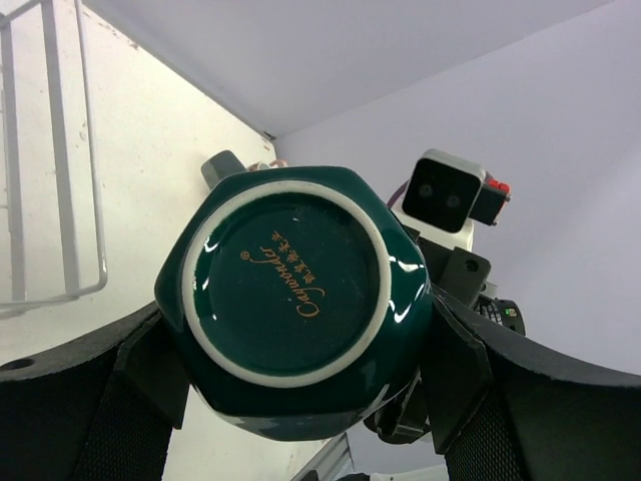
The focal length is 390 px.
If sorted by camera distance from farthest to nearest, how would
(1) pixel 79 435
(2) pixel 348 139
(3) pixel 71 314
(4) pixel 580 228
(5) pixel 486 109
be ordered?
(2) pixel 348 139, (5) pixel 486 109, (4) pixel 580 228, (3) pixel 71 314, (1) pixel 79 435

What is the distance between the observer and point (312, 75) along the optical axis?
833 mm

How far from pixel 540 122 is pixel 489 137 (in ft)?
0.344

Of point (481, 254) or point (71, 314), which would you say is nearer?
point (71, 314)

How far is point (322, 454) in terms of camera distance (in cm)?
75.6

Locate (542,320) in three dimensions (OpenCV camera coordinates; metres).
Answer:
(0.436, 0.155, 0.783)

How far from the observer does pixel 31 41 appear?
41.4cm

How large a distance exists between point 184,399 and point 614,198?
88.6 cm

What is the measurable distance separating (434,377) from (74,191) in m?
0.432

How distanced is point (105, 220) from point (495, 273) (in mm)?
725

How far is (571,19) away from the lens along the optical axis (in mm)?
830

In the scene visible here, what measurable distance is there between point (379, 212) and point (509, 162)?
85.0 centimetres

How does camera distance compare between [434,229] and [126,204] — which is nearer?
[434,229]

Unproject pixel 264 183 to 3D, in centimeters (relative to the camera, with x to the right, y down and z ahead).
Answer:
(-1.6, -1.6, 10.3)

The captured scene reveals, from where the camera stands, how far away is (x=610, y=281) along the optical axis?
739 mm

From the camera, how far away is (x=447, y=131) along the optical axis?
905 millimetres

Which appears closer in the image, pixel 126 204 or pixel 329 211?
pixel 329 211

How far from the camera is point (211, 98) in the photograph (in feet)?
2.605

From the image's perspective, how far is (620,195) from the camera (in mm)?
753

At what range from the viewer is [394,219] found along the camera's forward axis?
10.7 cm

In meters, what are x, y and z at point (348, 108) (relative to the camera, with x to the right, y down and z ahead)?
(0.054, -0.342, 0.991)

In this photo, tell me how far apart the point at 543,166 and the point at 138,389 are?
2.954 feet

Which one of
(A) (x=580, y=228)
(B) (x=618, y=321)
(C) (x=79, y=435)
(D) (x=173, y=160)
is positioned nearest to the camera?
(C) (x=79, y=435)
